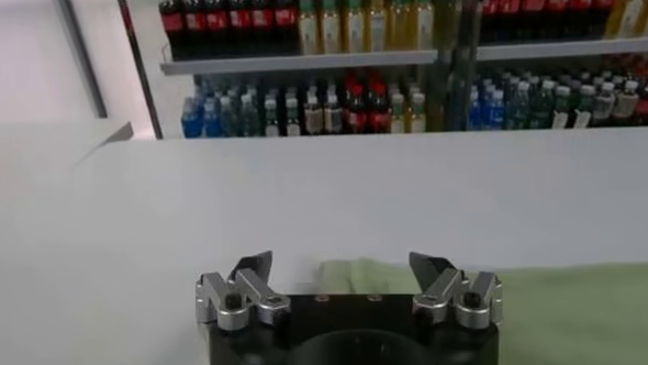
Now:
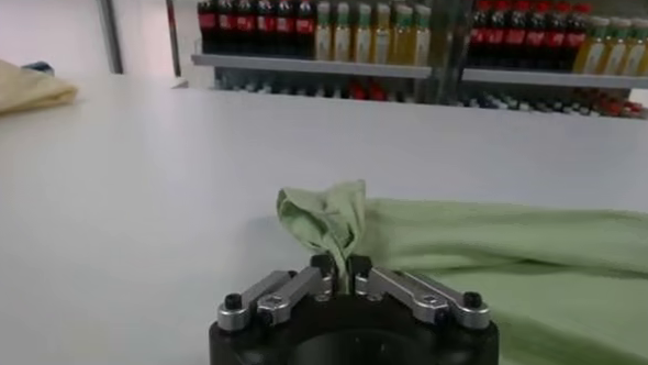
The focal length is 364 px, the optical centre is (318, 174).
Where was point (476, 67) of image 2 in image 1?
[490, 44]
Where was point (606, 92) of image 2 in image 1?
[642, 55]
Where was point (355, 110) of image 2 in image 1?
[352, 156]
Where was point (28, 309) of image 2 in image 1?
out of view
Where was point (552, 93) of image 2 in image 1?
[578, 63]
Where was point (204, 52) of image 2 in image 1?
[175, 59]
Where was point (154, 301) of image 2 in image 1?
out of view
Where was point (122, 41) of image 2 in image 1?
[92, 50]
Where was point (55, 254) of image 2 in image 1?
out of view
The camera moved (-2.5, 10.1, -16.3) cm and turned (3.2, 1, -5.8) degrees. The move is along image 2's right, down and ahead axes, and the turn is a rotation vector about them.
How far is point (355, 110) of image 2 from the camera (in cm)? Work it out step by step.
Same point in image 1: (352, 156)
Lens distortion: small
With the camera's turn undone = (352, 156) rotated by (-3.2, -1, 5.8) degrees = (346, 180)
Disparity in y = 180 - 110 = 70 px
Pixels from centre = 180 - 174 = 6 px
Depth = (focal length * move down - pixels from centre * move ahead) / disparity = (364 * 10.1 - 6 * (-16.3)) / 70 = (3676.4 - (-97.8)) / 70 = 3774.2 / 70 = 53.9 cm
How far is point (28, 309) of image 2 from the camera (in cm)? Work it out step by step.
Same point in image 1: out of view, so can't triangulate
Estimated depth ~ 19.8 cm
